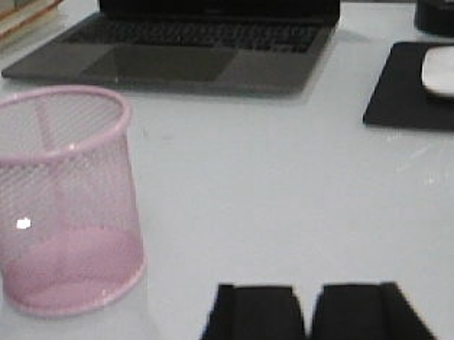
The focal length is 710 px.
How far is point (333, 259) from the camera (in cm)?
42.5
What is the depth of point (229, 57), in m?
0.714
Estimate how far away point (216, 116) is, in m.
0.614
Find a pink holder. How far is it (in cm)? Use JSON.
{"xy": [22, 141], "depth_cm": 41.5}
